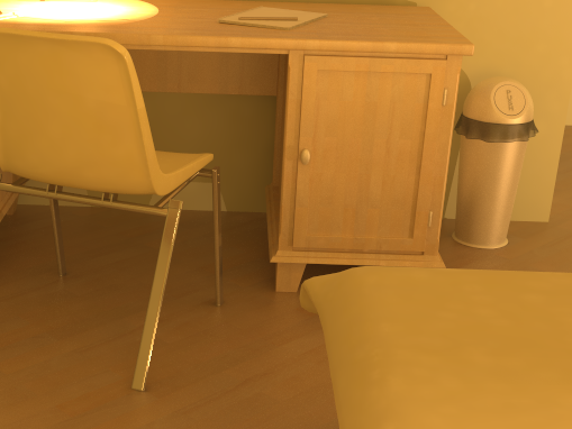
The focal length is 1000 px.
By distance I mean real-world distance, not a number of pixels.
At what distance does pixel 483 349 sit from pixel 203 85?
6.09 feet

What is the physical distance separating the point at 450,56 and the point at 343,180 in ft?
1.39

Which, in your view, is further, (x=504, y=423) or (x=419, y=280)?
(x=419, y=280)

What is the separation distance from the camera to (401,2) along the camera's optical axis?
328 centimetres

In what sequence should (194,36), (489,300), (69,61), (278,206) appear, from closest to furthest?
(489,300) < (69,61) < (194,36) < (278,206)

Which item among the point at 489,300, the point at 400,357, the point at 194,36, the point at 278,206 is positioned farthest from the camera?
the point at 278,206

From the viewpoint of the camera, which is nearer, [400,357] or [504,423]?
[504,423]

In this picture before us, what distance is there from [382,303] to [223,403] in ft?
2.03

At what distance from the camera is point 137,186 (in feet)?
7.58

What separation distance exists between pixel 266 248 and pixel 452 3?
984 millimetres

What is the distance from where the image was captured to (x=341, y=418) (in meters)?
1.53

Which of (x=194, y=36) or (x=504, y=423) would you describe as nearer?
(x=504, y=423)

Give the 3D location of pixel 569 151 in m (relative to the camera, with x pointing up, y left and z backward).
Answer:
(0.27, -1.23, -4.46)

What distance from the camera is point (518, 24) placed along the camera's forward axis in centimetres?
332

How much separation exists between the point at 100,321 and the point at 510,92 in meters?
1.45

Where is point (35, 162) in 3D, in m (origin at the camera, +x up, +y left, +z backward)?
(0.12, 0.59, -2.34)

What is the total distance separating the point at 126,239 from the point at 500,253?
1.20 meters

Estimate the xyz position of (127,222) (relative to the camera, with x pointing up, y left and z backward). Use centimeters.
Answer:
(-3, 53, -333)

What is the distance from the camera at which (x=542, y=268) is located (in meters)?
3.13

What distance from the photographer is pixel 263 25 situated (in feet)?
8.99

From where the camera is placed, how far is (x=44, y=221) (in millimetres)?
3302

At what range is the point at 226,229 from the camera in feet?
10.9

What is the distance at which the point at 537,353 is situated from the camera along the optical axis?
5.35 feet
